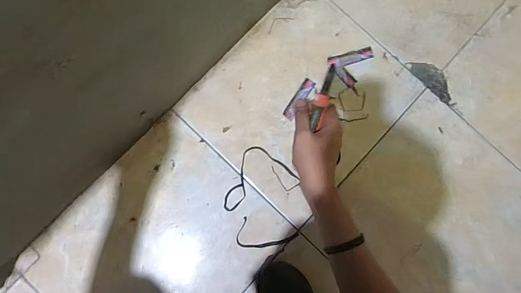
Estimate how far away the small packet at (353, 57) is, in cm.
66.3
